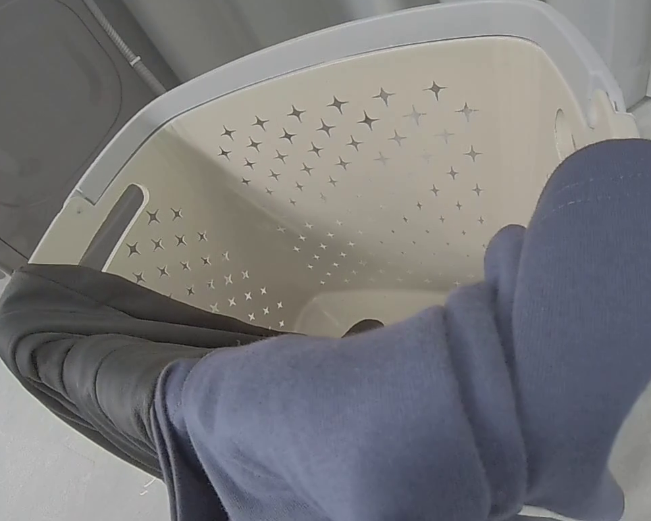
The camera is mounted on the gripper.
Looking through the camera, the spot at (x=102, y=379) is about 16.4 centimeters away.
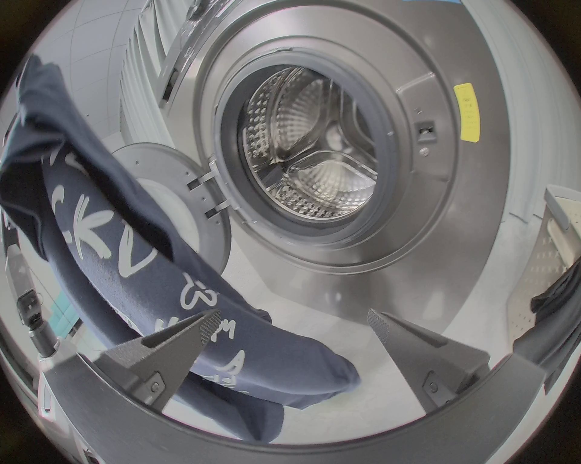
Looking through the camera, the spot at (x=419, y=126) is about 11.1 centimeters away.
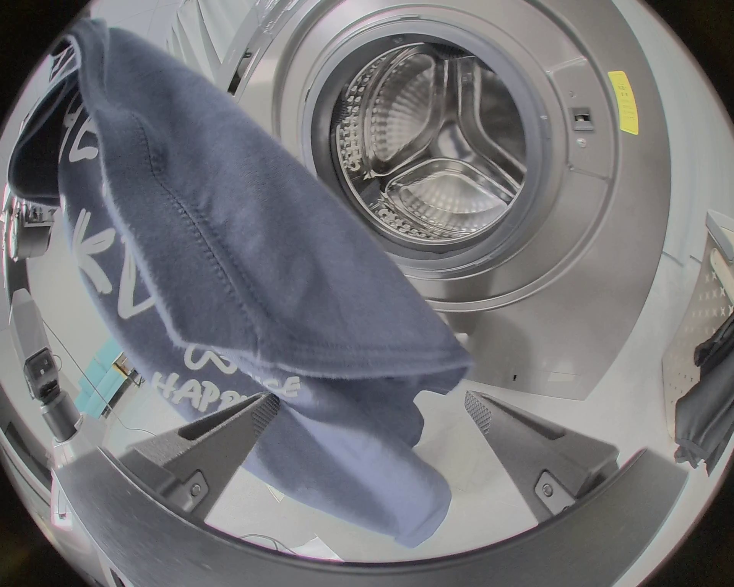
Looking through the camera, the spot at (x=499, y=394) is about 36.0 centimeters away.
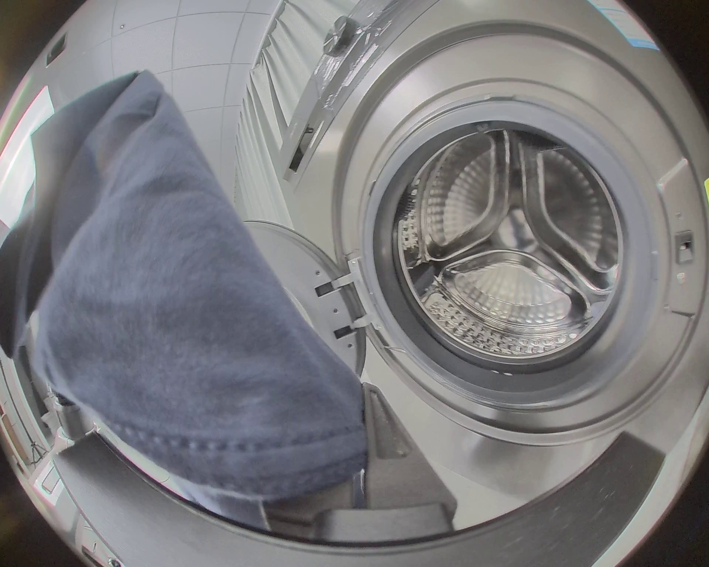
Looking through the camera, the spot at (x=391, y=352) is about 33.9 centimeters away.
